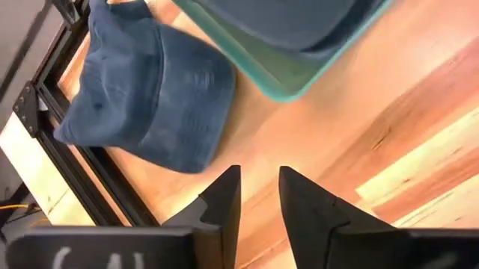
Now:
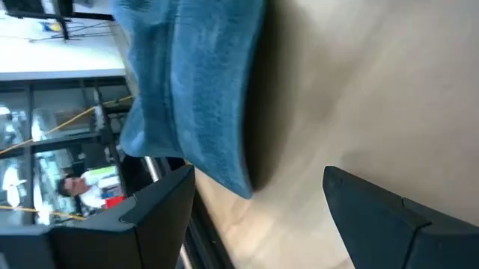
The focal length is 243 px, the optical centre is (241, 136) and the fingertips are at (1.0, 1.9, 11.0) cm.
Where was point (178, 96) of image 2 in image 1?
[165, 108]
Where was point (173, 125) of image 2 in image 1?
[148, 124]
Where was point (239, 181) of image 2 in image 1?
[205, 162]
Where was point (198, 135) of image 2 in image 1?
[178, 133]
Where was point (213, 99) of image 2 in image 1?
[205, 116]
